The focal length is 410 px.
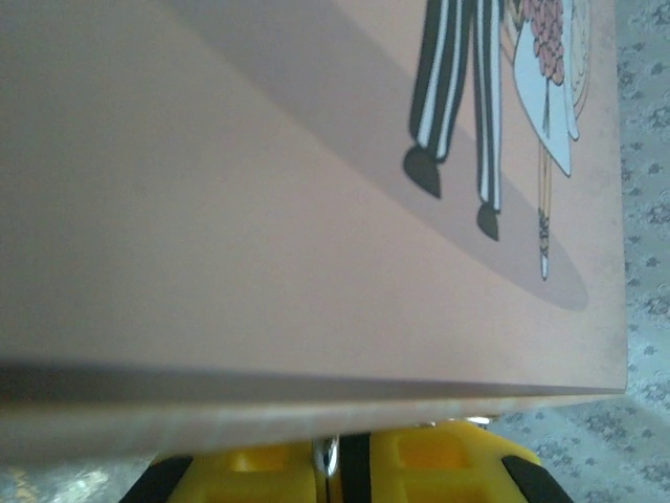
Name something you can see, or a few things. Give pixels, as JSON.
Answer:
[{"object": "box", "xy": [262, 210]}]

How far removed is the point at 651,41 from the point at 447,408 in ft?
1.983

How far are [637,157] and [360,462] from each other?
59.0cm

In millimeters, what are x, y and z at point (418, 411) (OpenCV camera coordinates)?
(14, 25, 65)

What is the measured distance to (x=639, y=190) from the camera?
50.1cm

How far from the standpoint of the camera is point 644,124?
48.9 centimetres

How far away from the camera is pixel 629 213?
50.8cm

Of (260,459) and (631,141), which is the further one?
(631,141)

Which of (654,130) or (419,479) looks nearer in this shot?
(419,479)

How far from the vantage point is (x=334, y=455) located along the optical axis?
61 mm

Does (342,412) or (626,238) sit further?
(626,238)

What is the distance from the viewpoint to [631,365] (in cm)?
52.9

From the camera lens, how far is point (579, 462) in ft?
1.887

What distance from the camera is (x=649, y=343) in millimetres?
517

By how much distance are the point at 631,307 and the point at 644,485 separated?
24.1 centimetres

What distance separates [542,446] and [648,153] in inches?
16.70

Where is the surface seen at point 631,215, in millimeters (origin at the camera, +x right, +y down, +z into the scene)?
(374, -45, 508)

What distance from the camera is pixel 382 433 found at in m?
0.067
